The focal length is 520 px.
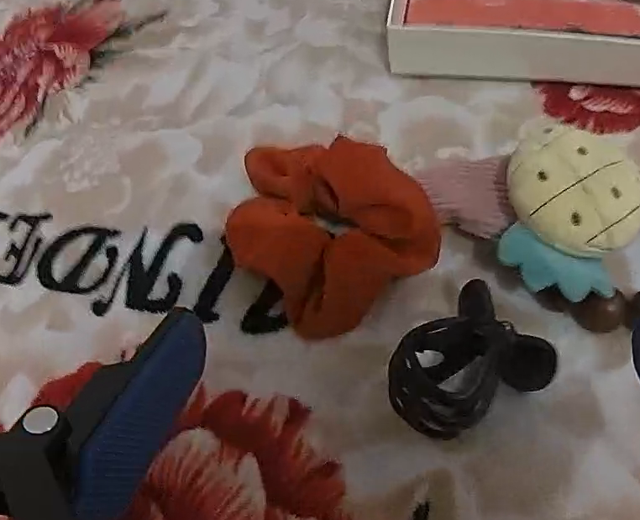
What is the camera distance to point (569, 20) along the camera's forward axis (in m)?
0.321

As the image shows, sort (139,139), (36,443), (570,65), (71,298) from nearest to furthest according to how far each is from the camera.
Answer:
1. (36,443)
2. (71,298)
3. (570,65)
4. (139,139)

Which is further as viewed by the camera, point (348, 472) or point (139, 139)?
point (139, 139)

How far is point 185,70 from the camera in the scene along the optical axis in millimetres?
346

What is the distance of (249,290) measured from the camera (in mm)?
229

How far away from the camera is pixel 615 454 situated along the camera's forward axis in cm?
15.7

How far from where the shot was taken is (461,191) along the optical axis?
21.8 cm

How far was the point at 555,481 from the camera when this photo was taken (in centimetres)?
15.6

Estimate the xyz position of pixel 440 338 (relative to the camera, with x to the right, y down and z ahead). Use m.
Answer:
(0.038, 0.026, 0.165)

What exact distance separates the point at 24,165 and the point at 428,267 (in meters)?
0.279

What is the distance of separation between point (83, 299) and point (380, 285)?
0.480ft

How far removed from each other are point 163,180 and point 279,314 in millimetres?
114

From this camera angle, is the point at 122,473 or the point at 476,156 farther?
the point at 476,156

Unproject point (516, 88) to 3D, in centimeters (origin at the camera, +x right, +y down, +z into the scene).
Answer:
(11.9, -10.3, 28.6)

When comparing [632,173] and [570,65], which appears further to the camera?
[570,65]

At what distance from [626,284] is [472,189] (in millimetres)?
82

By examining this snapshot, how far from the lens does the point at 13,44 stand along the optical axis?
44.9cm

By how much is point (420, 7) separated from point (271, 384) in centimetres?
30.0

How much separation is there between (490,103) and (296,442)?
215mm

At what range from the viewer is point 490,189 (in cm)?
21.4

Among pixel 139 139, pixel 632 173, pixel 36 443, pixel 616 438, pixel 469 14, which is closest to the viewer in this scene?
pixel 36 443

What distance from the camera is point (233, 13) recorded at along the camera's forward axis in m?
0.394

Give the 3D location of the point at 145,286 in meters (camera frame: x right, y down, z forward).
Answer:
(-0.084, 0.015, 0.239)
